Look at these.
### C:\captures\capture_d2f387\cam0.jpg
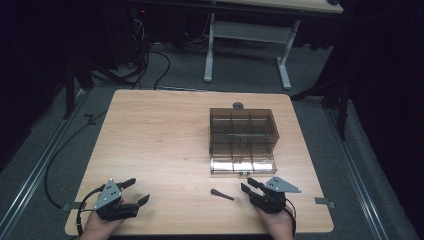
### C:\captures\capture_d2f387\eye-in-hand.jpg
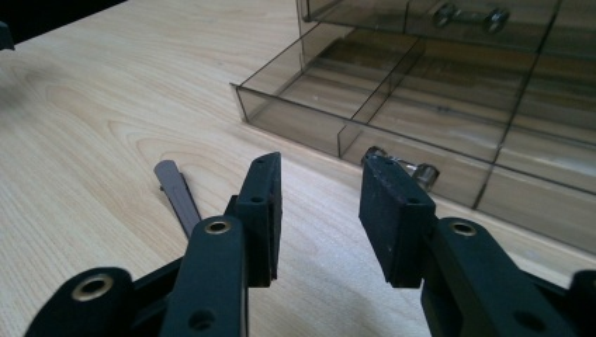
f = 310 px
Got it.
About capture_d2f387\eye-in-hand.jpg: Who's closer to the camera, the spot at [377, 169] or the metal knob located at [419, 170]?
The spot at [377, 169].
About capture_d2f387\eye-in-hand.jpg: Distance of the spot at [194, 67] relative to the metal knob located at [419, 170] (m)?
About 0.23 meters.
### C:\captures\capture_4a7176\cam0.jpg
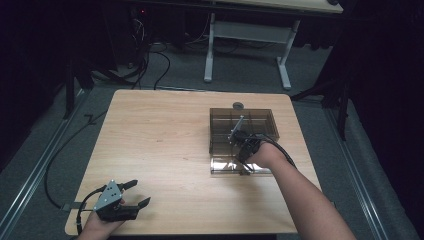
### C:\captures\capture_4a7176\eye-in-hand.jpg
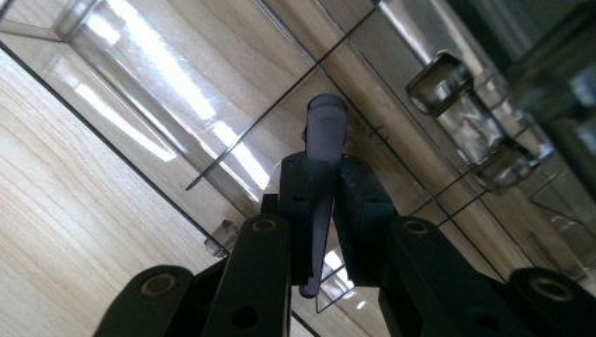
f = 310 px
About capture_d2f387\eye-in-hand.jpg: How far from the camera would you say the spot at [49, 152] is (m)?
About 0.22 meters.
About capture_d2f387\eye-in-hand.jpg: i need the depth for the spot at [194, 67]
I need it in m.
About 0.29 meters.
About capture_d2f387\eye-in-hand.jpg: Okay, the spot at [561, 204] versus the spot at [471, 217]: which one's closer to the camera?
The spot at [561, 204].
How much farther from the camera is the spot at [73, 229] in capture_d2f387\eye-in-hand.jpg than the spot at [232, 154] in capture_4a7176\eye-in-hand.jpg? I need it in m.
0.04 meters.
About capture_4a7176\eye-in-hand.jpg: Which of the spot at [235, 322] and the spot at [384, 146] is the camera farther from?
The spot at [384, 146].
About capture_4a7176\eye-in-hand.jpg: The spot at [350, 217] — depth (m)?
About 0.08 meters.
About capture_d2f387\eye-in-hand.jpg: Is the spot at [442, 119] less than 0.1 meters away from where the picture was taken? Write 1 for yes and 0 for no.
0
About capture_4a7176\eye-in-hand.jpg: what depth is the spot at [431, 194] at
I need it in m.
About 0.13 meters.
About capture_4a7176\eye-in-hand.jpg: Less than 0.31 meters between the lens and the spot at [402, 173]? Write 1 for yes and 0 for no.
1
